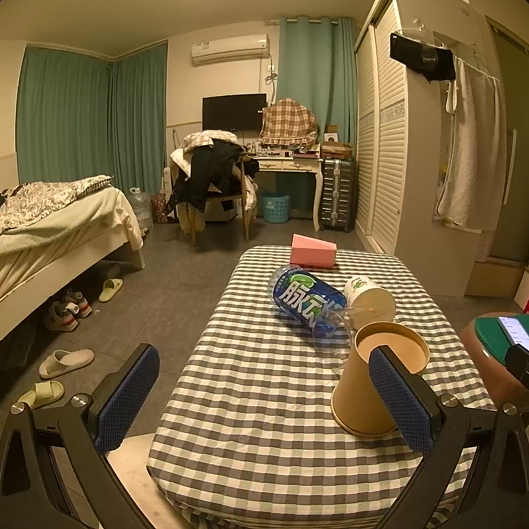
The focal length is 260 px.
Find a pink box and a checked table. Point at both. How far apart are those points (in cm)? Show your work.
Pink box: at (312, 251), depth ≈ 51.5 cm
Checked table: at (256, 389), depth ≈ 25.8 cm
Gap in the image plane ≈ 20.1 cm
Depth gap = 51.5 − 25.8 = 25.7 cm
Straight-line distance = √(gap in the image plane² + depth gap²) = √(20.1² + 25.7²) = 32.6 cm
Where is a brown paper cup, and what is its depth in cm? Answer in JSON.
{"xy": [360, 389], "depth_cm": 19.0}
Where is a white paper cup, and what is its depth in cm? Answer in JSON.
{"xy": [371, 298], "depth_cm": 32.2}
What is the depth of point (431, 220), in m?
1.15
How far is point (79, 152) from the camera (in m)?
2.25
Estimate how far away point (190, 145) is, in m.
1.55
